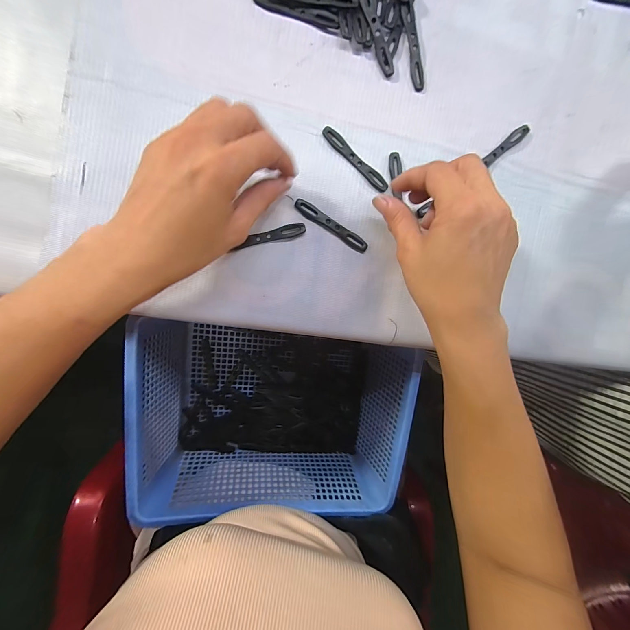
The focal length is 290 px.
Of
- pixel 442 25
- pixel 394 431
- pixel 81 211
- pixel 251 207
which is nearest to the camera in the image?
pixel 251 207

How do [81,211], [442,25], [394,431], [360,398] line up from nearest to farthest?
[81,211], [442,25], [394,431], [360,398]

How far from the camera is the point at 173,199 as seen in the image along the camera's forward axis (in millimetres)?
152

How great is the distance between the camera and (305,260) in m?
0.242

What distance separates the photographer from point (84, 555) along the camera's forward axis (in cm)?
35.6

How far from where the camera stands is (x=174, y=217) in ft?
0.509

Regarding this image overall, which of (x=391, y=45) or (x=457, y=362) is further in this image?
(x=391, y=45)

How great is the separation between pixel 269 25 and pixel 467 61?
165 millimetres

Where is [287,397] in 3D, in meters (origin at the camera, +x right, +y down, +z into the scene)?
(-0.039, 0.117, 0.416)

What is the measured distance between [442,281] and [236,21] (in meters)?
0.252

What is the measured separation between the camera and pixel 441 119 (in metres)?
0.247

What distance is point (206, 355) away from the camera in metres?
0.386

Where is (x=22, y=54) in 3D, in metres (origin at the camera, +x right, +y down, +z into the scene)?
(-0.212, -0.188, 0.211)

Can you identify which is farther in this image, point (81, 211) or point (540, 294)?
point (540, 294)

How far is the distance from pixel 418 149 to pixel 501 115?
0.081m

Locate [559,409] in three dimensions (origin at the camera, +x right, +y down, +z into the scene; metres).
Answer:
(0.340, 0.132, 0.406)

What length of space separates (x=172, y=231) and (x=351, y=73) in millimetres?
201

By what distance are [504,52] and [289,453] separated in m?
0.498

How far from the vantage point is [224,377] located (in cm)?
39.5

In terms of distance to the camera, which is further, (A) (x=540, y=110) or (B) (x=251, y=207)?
(A) (x=540, y=110)

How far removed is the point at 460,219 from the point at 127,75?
26.1 cm

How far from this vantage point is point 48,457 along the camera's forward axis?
40.7 centimetres

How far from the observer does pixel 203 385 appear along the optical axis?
15.46 inches
